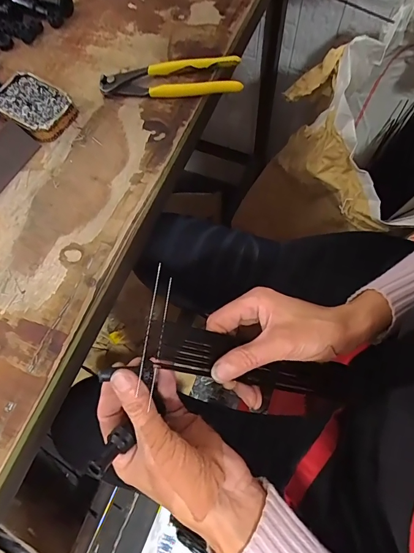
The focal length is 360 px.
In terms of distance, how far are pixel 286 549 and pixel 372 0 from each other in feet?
2.42

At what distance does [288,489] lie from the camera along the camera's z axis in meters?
0.35

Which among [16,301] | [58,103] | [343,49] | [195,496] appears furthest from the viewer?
[343,49]

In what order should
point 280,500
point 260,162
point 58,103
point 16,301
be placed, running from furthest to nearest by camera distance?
point 260,162
point 58,103
point 16,301
point 280,500

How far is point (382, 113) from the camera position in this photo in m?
0.74

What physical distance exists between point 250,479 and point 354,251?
0.962 ft

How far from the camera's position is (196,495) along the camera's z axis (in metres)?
0.23

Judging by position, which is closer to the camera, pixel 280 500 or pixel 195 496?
pixel 195 496

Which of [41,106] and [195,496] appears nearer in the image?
[195,496]

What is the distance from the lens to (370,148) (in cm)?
82.4

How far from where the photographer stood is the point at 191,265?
0.44 metres

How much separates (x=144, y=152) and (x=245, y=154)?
682 mm

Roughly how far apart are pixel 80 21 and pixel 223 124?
1.716 feet

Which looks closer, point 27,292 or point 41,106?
point 27,292

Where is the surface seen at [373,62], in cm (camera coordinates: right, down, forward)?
(23.1, -29.6, 49.4)

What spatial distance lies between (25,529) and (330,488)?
0.68 metres

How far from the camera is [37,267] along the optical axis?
0.36m

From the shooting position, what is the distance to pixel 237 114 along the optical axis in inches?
35.34

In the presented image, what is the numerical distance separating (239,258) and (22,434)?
0.29 m

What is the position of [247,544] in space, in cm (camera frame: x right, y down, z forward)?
(2.6, 17.2, 22.9)

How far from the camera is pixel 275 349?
0.28m

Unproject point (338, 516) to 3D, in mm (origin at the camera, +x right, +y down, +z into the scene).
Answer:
(135, 245, 365)

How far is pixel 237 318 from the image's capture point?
29.7 centimetres
